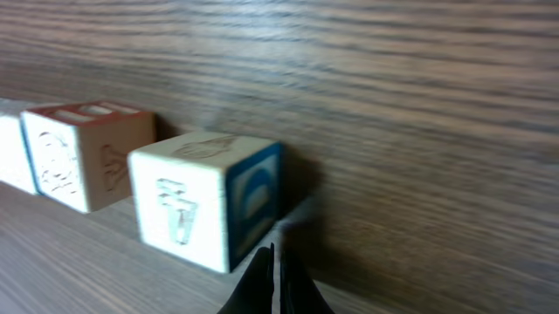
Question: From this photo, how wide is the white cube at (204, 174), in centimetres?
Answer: 4.1 cm.

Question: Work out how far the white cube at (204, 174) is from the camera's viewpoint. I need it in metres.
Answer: 0.064 m.

